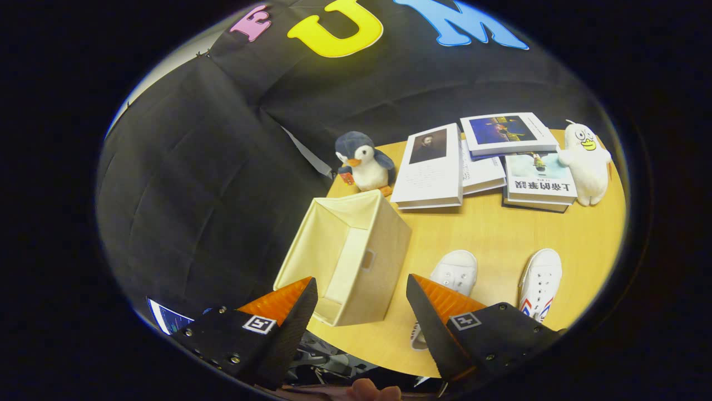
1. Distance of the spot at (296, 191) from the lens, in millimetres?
1004
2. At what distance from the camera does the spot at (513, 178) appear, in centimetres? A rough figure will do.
27
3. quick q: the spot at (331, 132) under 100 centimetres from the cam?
yes
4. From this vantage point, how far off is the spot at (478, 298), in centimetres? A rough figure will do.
26
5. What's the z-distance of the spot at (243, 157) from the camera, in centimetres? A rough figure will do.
75
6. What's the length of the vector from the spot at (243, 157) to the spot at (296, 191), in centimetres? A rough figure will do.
38
